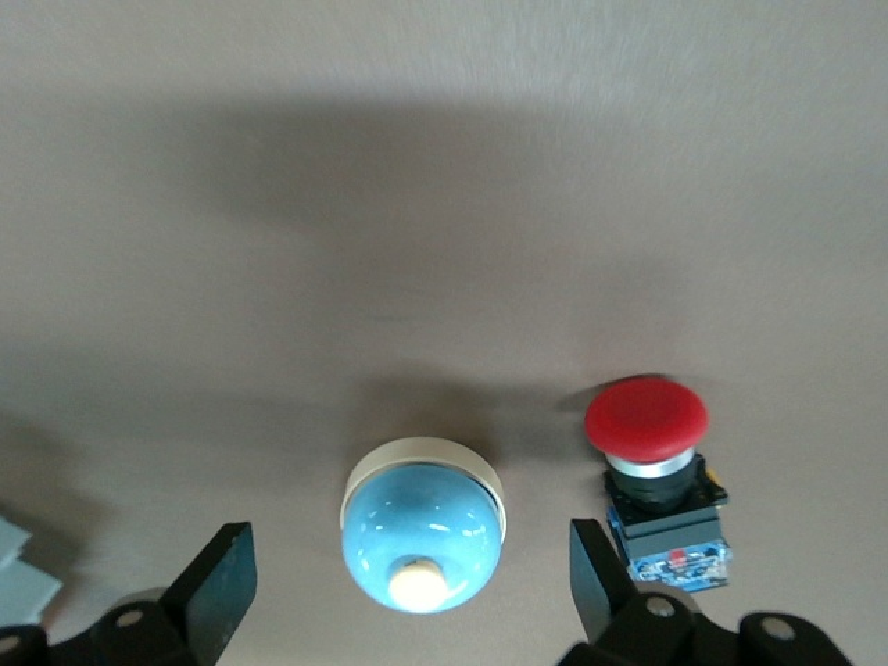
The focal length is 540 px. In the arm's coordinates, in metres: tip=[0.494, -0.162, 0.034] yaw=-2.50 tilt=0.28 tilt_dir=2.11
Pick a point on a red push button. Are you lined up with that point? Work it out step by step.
Red push button: pixel (652, 472)
Spot straight below the gripper: (415, 498)
Error right in the image: about 0.074 m
Error up in the image: about 0.014 m
Image right, in the arm's axes = (cos(yaw), sin(yaw)) = (cos(-2.50), sin(-2.50)) = (-0.801, -0.598)
Image up, in the arm's axes = (-sin(yaw), cos(yaw)) = (0.598, -0.801)
Move = error right * image right + error up * image up = 0.074 * (-0.801, -0.598) + 0.014 * (0.598, -0.801) = (-0.051, -0.055) m
Target = tip + move = (0.494, -0.162) + (-0.051, -0.055) = (0.443, -0.217) m
Length of the move = sqrt((-0.051)^2 + (-0.055)^2) = 0.075 m
Lined up (within 0.02 m)? 0.075 >= 0.02, so no
